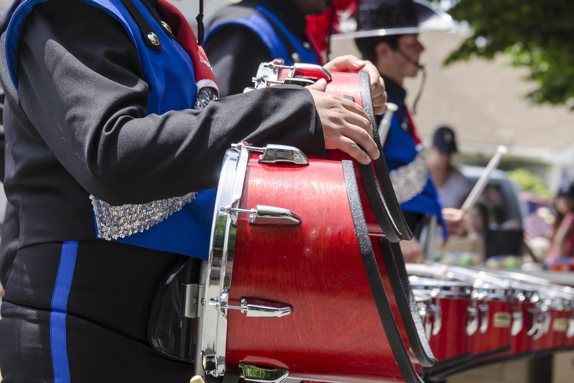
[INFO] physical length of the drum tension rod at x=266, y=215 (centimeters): 10.0
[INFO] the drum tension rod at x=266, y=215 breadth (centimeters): 2.3
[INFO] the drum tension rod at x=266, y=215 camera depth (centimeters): 108.9
